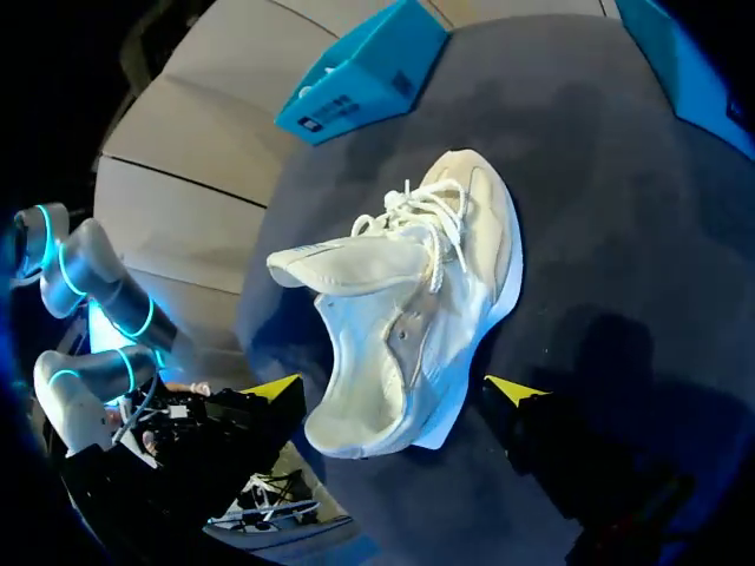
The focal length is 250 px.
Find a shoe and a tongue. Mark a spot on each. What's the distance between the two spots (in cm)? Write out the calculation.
Shoe: at (422, 276), depth ≈ 13.9 cm
Tongue: at (347, 265), depth ≈ 11.1 cm
Offset in the image plane ≈ 3.7 cm
Depth offset = 13.9 − 11.1 = 2.8 cm
Straight-line distance = √(offset in the image plane² + depth offset²) = √(3.7² + 2.8²) = 4.6 cm
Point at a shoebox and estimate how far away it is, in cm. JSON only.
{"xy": [368, 79], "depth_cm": 27.9}
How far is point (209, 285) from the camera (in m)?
1.501
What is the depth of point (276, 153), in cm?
137.4
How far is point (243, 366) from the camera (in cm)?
176.0
